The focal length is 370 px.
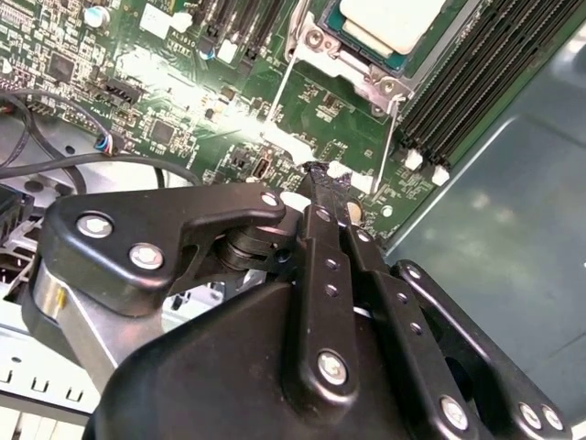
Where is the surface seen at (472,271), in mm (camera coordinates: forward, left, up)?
(180, -91, -27)

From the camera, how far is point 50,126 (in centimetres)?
21.8

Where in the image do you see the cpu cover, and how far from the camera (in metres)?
(352,70), 0.185 metres

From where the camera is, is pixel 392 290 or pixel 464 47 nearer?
pixel 392 290

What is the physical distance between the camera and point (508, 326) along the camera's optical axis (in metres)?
0.151

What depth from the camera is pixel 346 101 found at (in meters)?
0.202

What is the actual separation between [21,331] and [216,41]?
173 mm

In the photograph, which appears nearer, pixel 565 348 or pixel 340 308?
pixel 340 308

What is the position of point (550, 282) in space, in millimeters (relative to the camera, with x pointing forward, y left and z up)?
(143, -103, -26)

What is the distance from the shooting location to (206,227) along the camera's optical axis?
93 mm

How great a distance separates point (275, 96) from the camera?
199mm

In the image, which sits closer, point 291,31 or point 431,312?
point 431,312

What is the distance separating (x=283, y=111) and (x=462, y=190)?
0.373ft

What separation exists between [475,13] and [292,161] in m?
0.121

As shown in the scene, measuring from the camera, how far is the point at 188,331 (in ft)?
0.209

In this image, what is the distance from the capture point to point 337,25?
0.175 meters

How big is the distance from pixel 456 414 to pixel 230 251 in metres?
0.071

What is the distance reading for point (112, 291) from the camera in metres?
0.066
